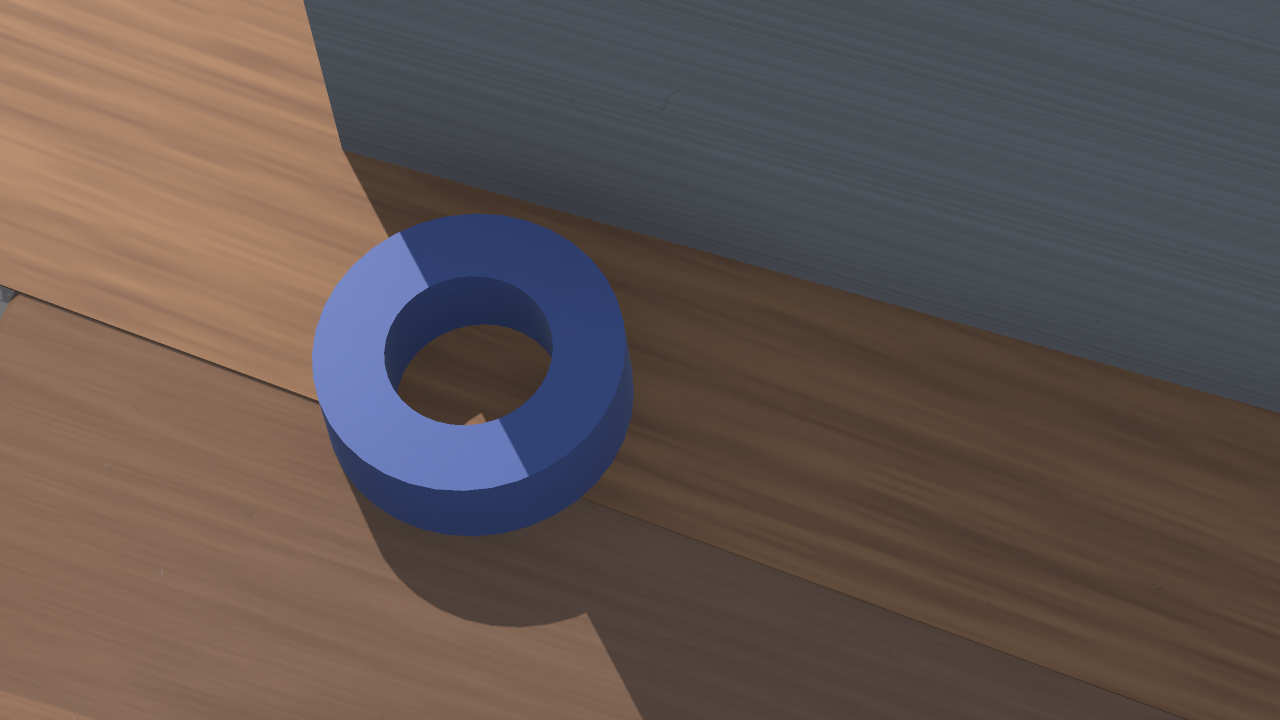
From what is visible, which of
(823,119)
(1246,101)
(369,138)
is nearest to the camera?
(1246,101)

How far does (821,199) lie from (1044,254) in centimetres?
4.4

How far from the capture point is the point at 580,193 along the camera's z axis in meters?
0.973

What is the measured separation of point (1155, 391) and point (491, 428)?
126mm

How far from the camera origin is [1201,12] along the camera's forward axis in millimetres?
836

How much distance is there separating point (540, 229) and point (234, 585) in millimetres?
89

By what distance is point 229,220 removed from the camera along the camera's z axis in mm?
987

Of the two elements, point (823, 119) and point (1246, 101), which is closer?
point (1246, 101)

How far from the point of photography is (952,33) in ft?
2.857

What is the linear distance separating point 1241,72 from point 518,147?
6.75 inches

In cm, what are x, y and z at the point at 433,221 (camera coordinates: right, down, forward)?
(-3.9, -2.6, 96.1)

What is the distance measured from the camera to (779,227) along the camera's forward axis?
95.5 centimetres

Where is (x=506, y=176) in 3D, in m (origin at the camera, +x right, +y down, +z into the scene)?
(-0.026, -0.036, 0.978)

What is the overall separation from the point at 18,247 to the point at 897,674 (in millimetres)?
197

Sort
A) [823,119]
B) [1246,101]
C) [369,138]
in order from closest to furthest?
[1246,101] → [823,119] → [369,138]

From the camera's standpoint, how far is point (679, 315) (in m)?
0.969

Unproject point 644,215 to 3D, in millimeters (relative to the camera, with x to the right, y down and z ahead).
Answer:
(1, -28, 971)

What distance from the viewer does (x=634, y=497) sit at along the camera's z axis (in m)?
0.951

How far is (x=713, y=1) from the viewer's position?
0.891m

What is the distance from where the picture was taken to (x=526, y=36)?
92.6cm

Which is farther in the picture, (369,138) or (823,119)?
(369,138)

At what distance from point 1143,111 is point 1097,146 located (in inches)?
0.71
